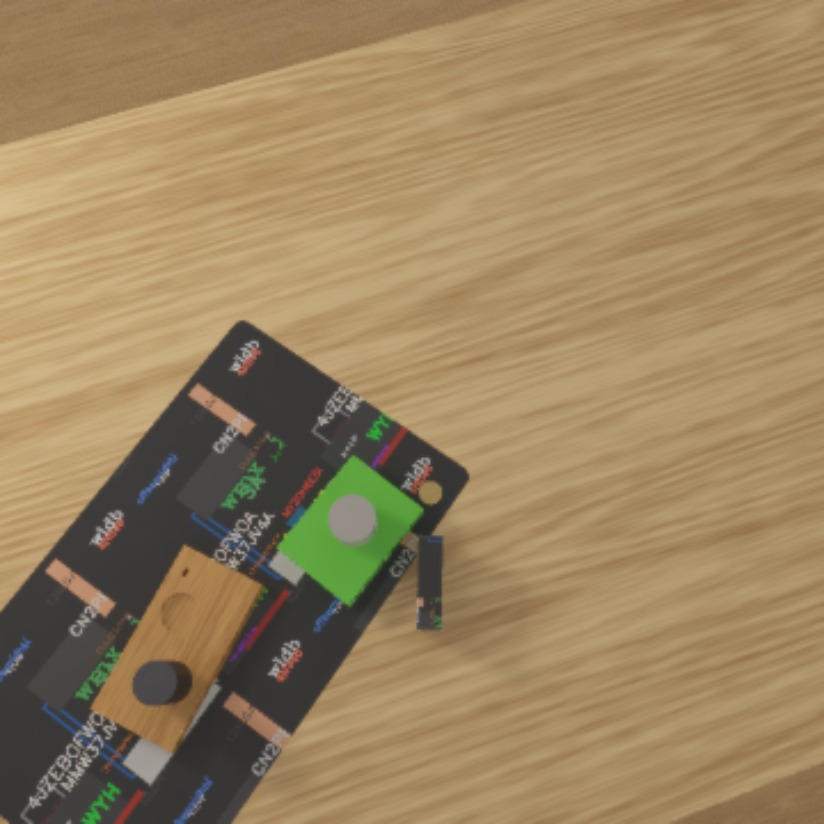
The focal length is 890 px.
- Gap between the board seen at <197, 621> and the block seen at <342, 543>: 4 cm
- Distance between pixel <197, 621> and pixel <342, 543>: 16 cm
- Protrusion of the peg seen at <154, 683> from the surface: 6 cm
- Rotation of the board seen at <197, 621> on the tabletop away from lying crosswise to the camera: 63°
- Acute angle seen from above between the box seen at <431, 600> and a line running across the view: 89°
